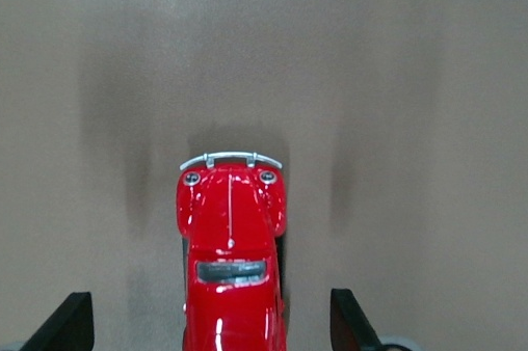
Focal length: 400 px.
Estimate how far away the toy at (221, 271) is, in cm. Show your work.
True size ≈ 3.8 cm
Opposite edges: (184, 271), (280, 271)
Size in the image = 280 - 184 = 96 px
Depth = focal length × true size / size in the image = 400 × 3.8 / 96 = 15.8 cm
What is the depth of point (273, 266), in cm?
15.7
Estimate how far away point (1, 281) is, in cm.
18.7
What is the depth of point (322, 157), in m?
0.181
